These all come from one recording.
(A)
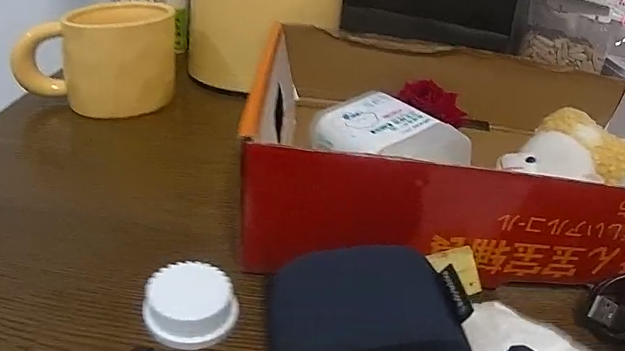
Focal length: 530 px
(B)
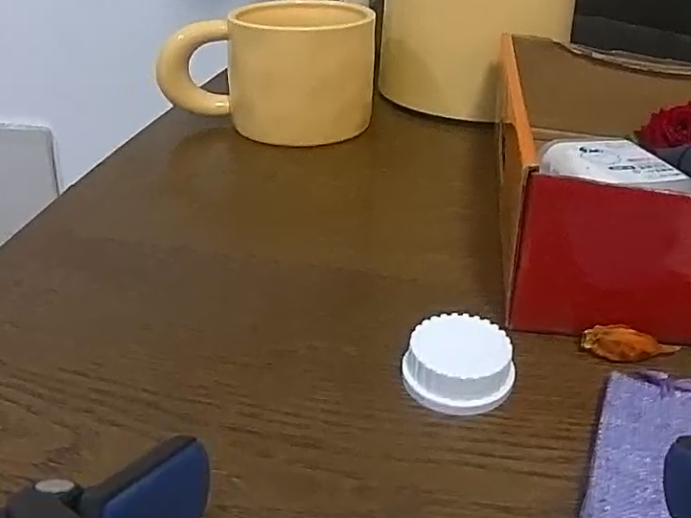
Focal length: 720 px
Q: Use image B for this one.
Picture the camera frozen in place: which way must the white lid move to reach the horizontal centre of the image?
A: left
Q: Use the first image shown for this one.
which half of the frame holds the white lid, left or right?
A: left
